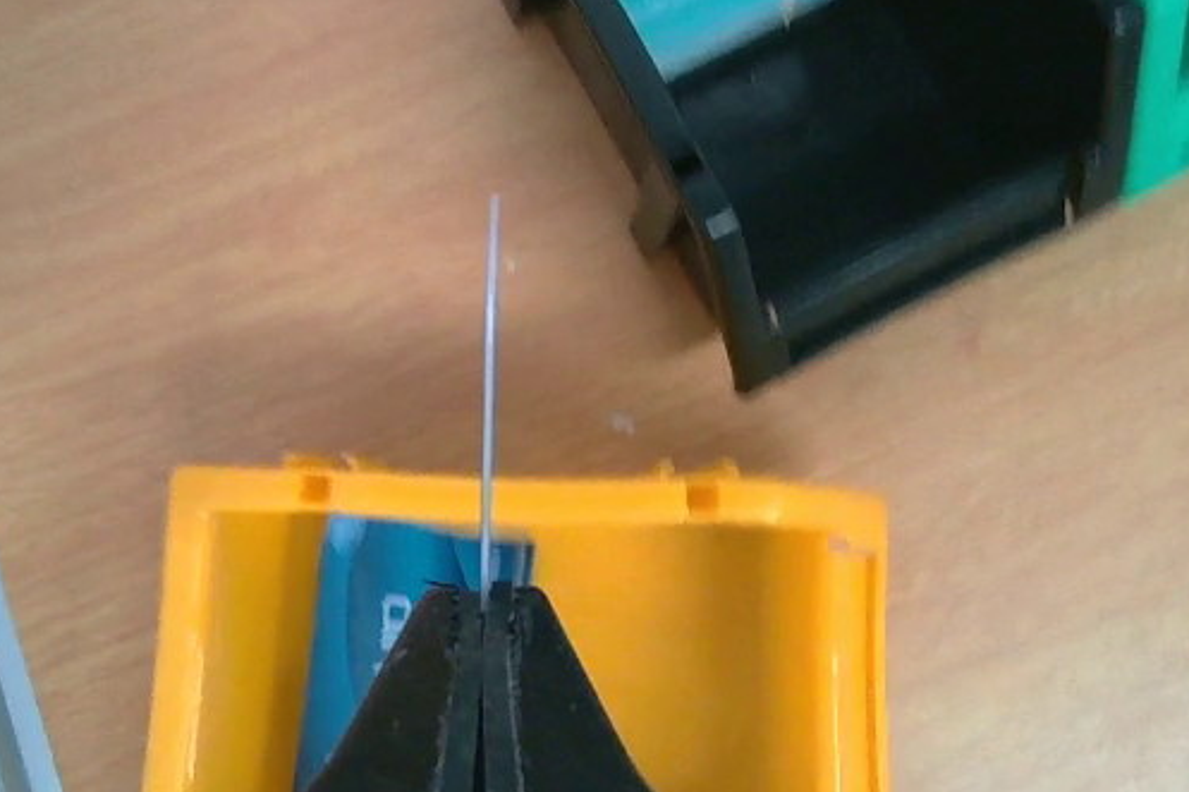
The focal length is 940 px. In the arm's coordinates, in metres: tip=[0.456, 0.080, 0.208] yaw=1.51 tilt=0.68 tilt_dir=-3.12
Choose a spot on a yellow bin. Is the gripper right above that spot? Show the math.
Yellow bin: at (747, 699)
Going straight down, the gripper lands at: (524, 561)
Error right in the picture ≈ 0.064 m
Error up in the picture ≈ -0.038 m
Picture right, in the arm's axes = (cos(yaw), sin(yaw)) = (cos(1.51), sin(1.51)) = (0.061, 0.998)
Picture up, in the arm's axes = (-sin(yaw), cos(yaw)) = (-0.998, 0.061)
Move = error right × picture right + error up × picture up = 0.064 × (0.061, 0.998) + (-0.038) × (-0.998, 0.061) = (0.042, 0.062) m
Goal = tip + move = (0.456, 0.080) + (0.042, 0.062) = (0.498, 0.142) m
Length of the move = √(0.042² + 0.062²) = 0.075 m
Lined up (within 0.02 m)? 0.075 ≥ 0.02, so no
